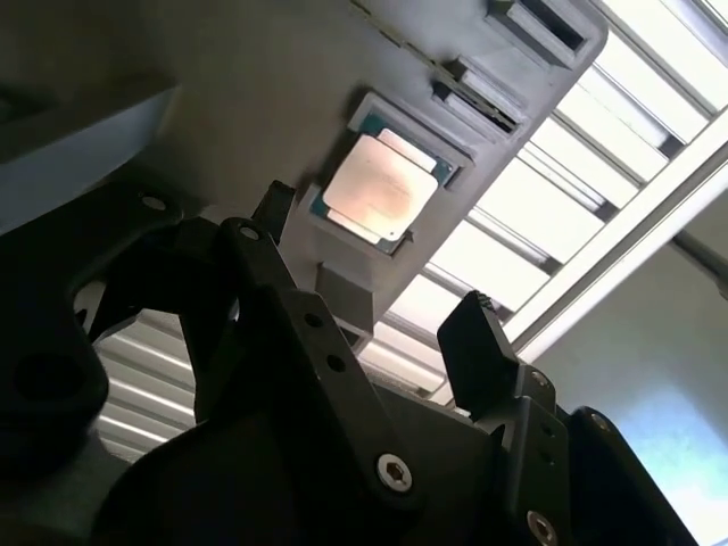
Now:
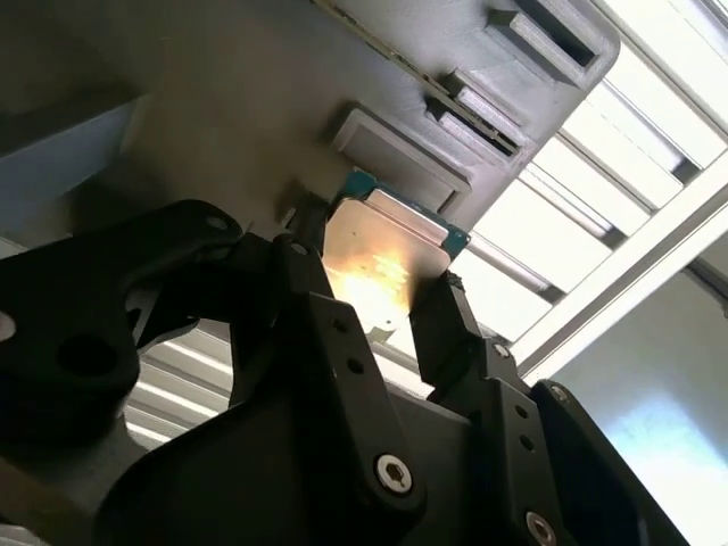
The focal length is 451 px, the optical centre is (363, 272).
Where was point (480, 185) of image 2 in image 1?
[483, 162]
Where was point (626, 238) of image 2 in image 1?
[617, 211]
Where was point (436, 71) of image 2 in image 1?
[442, 57]
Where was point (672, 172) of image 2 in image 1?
[659, 148]
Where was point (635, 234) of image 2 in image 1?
[626, 207]
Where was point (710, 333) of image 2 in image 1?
[709, 321]
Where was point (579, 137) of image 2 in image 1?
[572, 116]
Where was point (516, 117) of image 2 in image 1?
[515, 99]
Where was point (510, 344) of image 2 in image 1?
[511, 314]
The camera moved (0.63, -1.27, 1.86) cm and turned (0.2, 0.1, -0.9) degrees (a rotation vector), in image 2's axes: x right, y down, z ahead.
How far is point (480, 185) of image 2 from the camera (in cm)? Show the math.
Same point in image 1: (483, 162)
Lens distortion: small
Without the rotation = (483, 162) rotated by (-0.2, -0.1, 0.9) degrees = (484, 166)
Disparity in y = 166 - 185 = -19 px
Pixels from centre = 166 - 272 = -106 px
Depth = (focal length * move down - pixels from centre * move ahead) / disparity = (451 * (-1.27) - (-106) * 1.86) / (-19) = (-572.77 - (-197.16)) / (-19) = -375.61 / (-19) = 19.8 cm
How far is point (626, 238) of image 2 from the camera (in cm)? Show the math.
Same point in image 1: (617, 211)
Lens distortion: small
Without the rotation = (617, 211) rotated by (-0.2, -0.1, 0.9) degrees = (617, 217)
Disparity in y = 217 - 238 = -21 px
Pixels from centre = 217 - 272 = -55 px
Depth = (focal length * move down - pixels from centre * move ahead) / disparity = (451 * (-1.27) - (-55) * 1.86) / (-21) = (-572.77 - (-102.3)) / (-21) = -470.47 / (-21) = 22.4 cm
